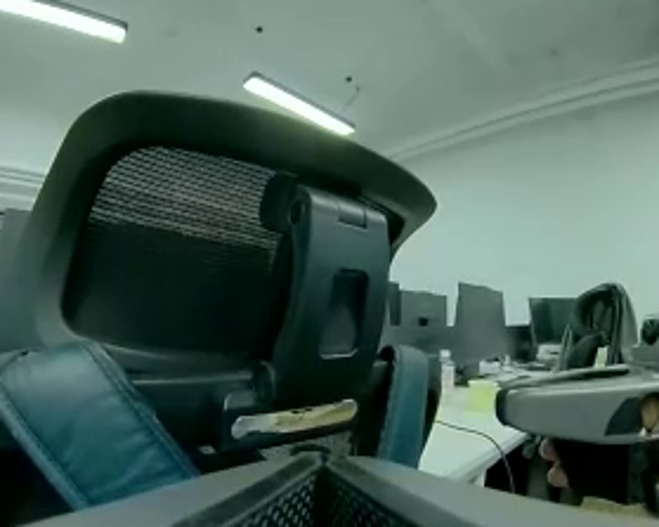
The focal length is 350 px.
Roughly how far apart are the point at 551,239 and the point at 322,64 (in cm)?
248.3

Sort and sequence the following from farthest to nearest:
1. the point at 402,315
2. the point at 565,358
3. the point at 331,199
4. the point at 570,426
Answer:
1. the point at 402,315
2. the point at 565,358
3. the point at 331,199
4. the point at 570,426

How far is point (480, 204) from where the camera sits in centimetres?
313.1

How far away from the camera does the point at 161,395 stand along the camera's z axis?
177 mm

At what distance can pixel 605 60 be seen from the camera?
2.466m

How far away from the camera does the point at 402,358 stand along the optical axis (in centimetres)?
30.1

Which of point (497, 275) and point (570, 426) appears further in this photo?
point (497, 275)

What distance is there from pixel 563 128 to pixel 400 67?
1523mm

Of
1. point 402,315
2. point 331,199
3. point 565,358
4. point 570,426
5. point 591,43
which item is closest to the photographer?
point 570,426

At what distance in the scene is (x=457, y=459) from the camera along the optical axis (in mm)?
629

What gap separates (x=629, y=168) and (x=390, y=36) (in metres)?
2.161

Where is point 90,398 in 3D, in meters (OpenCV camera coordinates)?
(-0.119, 0.066, 0.149)

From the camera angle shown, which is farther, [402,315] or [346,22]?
[346,22]

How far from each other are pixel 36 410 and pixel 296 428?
0.473 feet

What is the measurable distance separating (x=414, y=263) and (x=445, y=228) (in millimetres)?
460

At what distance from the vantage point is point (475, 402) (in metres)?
1.004

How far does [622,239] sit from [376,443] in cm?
297.6

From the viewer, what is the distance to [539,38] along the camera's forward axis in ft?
8.036

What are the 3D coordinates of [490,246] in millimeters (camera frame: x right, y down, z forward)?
(1419, -158, 3015)

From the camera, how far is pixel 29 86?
239.7 centimetres

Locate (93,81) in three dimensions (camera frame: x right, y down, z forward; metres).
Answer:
(-2.186, -1.745, 2.797)

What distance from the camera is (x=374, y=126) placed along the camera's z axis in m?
3.920

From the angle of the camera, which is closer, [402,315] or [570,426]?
[570,426]
